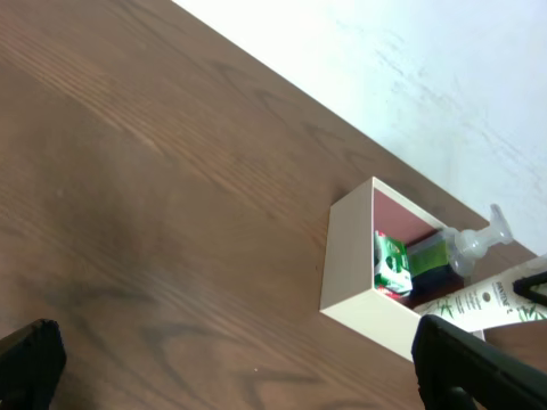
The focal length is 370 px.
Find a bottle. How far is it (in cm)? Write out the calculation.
Position in the image: (446, 255)
Endpoints: (444, 229), (468, 276)
Apparent size = sqrt((468 - 444)**2 + (276 - 229)**2) = 53 px
Actual size ~ 7.3 cm
Distance from the camera = focal length * actual size / apparent size = 370 * 7.3 / 53 = 51.0 cm
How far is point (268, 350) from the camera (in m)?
0.41
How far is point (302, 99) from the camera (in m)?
0.72
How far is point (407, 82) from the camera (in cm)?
67.4
